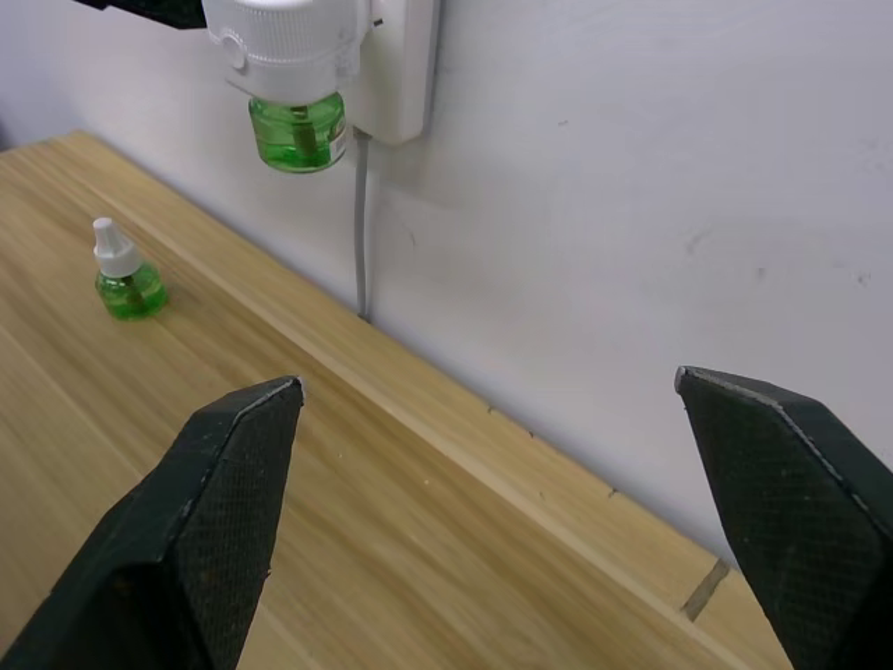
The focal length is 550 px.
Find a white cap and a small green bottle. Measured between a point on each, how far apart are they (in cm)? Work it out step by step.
White cap: pixel (119, 257), depth ≈ 41.4 cm
Small green bottle: pixel (131, 292), depth ≈ 42.3 cm
Offset in the image plane ≈ 2.7 cm
Depth offset = 42.3 - 41.4 = 0.9 cm
Straight-line distance = √(offset in the image plane² + depth offset²) = √(2.7² + 0.9²) = 2.8 cm
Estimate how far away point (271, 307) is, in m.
0.446
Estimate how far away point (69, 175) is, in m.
0.582
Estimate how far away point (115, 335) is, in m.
0.412
